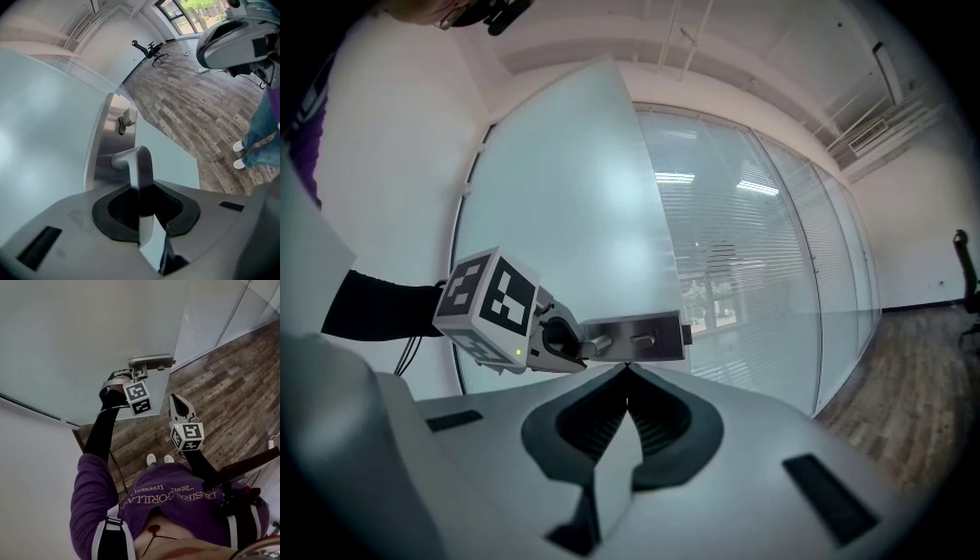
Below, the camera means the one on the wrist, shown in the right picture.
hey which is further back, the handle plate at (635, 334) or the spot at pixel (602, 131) spot at pixel (602, 131)
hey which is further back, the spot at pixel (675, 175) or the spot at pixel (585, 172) spot at pixel (675, 175)
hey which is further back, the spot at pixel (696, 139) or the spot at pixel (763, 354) spot at pixel (696, 139)
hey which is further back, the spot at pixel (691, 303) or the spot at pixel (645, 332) spot at pixel (691, 303)
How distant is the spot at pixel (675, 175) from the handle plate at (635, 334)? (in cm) 78
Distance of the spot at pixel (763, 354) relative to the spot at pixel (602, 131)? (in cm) 105
